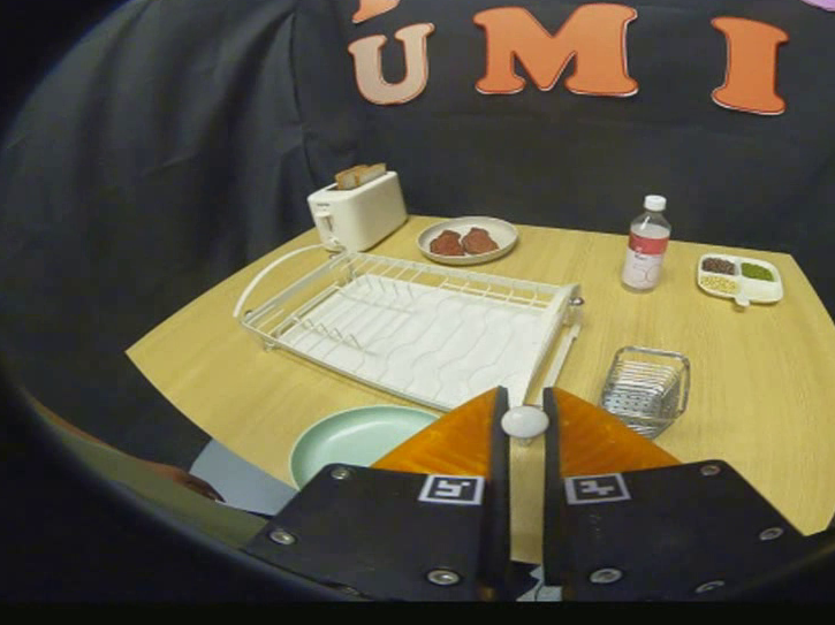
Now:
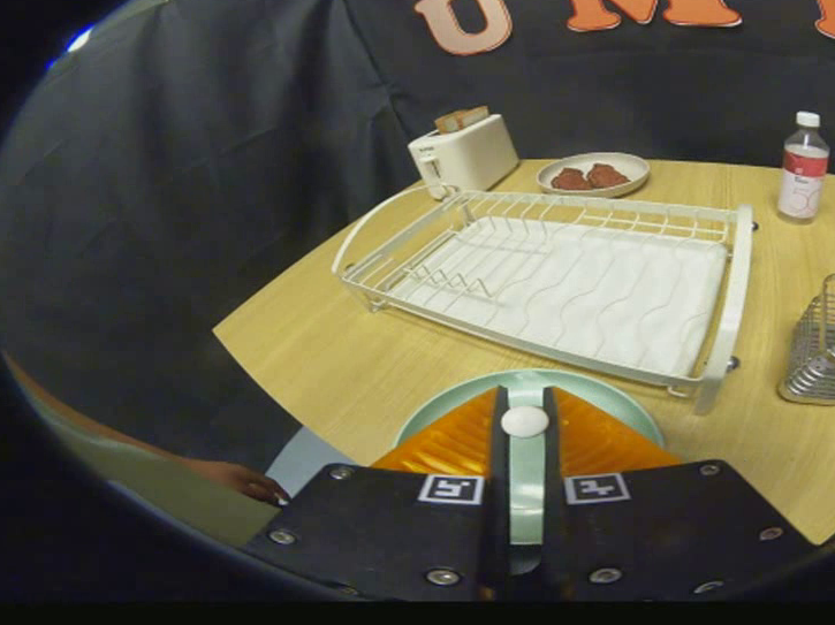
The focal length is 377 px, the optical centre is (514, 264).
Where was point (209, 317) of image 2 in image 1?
[120, 337]
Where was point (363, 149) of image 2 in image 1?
[270, 187]
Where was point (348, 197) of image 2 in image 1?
[249, 236]
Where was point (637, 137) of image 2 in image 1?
[518, 201]
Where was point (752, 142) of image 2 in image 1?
[619, 214]
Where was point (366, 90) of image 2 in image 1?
[282, 129]
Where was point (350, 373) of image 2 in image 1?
[248, 401]
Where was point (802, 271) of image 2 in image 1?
[629, 335]
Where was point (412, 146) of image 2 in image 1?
[311, 199]
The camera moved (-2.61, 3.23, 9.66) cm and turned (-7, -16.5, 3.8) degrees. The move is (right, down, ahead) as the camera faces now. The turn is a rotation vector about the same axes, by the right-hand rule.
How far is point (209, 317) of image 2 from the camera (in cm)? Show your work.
Match in image 1: (120, 337)
Lens distortion: too large to triangulate
Estimated depth ≈ 78.2 cm
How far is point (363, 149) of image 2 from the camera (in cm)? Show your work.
Match in image 1: (270, 187)
Lens distortion: too large to triangulate
Estimated depth ≈ 104.0 cm
